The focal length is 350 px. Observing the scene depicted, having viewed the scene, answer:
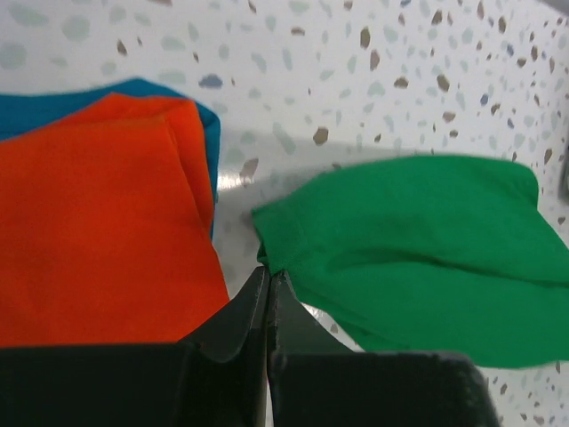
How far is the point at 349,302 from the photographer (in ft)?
0.977

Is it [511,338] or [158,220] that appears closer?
[158,220]

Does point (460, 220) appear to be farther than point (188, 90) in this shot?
Yes

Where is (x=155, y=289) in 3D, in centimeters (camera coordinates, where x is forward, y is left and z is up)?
(23.4, 9.2, -5.0)

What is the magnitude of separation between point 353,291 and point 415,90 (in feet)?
0.754

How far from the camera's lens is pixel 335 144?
335mm

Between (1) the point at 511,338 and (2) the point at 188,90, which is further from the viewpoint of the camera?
(1) the point at 511,338

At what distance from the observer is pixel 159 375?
0.032 m

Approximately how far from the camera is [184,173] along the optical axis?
0.749 feet

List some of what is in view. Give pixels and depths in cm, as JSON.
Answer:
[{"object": "orange shirt", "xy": [98, 222], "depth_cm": 21.6}]

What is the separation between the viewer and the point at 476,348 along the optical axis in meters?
0.381

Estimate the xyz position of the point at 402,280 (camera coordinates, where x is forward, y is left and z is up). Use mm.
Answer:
(323, -105, -60)

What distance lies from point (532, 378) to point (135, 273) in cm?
55.6

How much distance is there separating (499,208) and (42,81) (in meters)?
0.438

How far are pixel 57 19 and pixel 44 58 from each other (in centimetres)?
2.9

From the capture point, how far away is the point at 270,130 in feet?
1.007

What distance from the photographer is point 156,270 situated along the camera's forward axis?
9.19 inches

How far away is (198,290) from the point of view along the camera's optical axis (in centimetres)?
24.7
